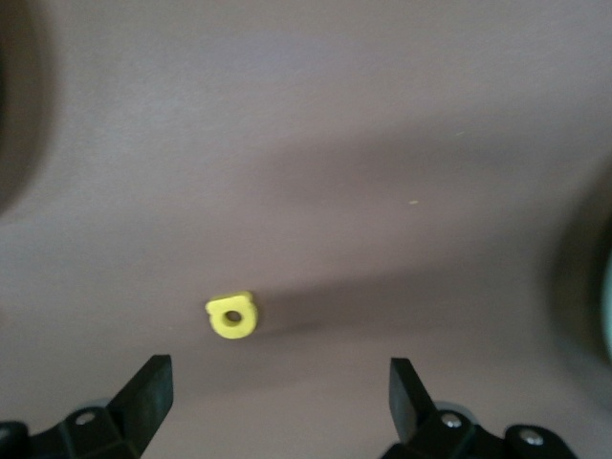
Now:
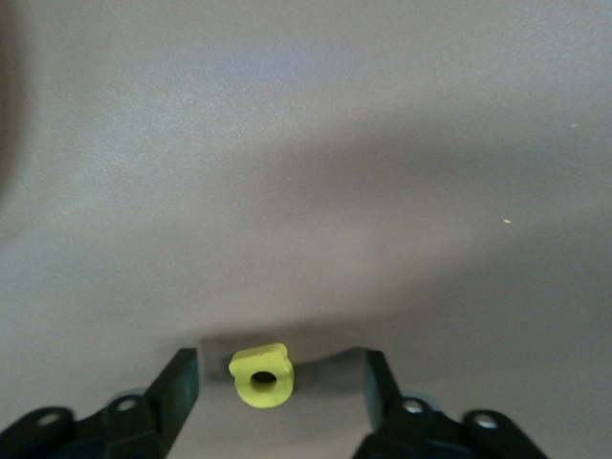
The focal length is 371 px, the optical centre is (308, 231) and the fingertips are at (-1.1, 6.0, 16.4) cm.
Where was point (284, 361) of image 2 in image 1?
[250, 304]
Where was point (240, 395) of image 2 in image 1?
[213, 328]
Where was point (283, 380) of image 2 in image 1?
[249, 317]
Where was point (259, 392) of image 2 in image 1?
[229, 326]
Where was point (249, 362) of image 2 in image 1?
[221, 304]
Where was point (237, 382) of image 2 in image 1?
[211, 319]
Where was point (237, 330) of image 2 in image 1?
[217, 282]
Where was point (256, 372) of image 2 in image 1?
[227, 311]
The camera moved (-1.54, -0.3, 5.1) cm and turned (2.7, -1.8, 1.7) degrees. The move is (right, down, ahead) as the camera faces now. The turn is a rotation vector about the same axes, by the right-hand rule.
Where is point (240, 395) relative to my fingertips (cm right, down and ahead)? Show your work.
In image 1: (213, 328)
Lens distortion: small
Without the rotation = (213, 328) rotated by (-2.7, 1.8, -1.7) degrees = (227, 349)
Shift in y = 349 − 395 = -46 px
Pixels from centre = 349 − 231 = 118 px
Depth = (focal length × move down − pixels from centre × move ahead) / shift = (371 × (-0.3) − 118 × 5.1) / (-46) = (-111.3 − 601.8) / (-46) = -713.1 / (-46) = 15.5 cm
Right of the camera = (x − centre x) × depth / focal length = (240 − 308) × 15.5 / 371 = -2.8 cm
Down from the camera = (y − centre y) × depth / focal length = (395 − 231) × 15.5 / 371 = 6.9 cm
From the fingertips = (right, down, depth) − fingertips = (-2.8, 6.9, 15.5) − (-1.1, 6.0, 16.4) = (-1.7, 0.9, -0.9) cm
Is that point where the fingertips would close? yes
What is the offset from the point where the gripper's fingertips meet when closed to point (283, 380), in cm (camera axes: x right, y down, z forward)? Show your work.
In image 1: (249, 317)
Lens distortion: small
Without the rotation = (249, 317) rotated by (-2.7, 1.8, -1.7) degrees = (263, 337)
Shift in y = 337 − 380 = -43 px
Pixels from centre = 337 − 231 = 106 px
Depth = (focal length × move down − pixels from centre × move ahead) / shift = (371 × (-0.3) − 106 × 5.1) / (-43) = (-111.3 − 540.6) / (-43) = -651.9 / (-43) = 15.2 cm
Right of the camera = (x − centre x) × depth / focal length = (283 − 308) × 15.2 / 371 = -1.0 cm
Down from the camera = (y − centre y) × depth / focal length = (380 − 231) × 15.2 / 371 = 6.1 cm
From the fingertips = (right, down, depth) − fingertips = (-1.0, 6.1, 15.2) − (-1.1, 6.0, 16.4) = (0.1, 0.1, -1.2) cm
Is that point where the fingertips would close? yes
